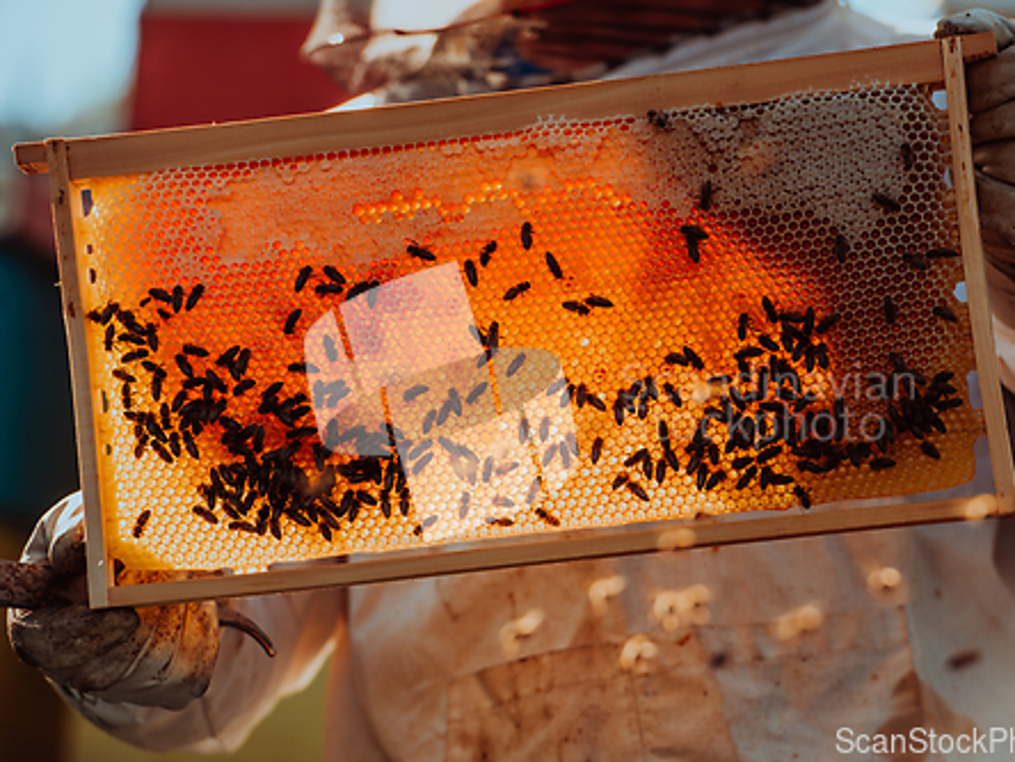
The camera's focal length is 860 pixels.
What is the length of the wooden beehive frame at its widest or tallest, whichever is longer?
0.447 meters
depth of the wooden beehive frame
0.425 meters
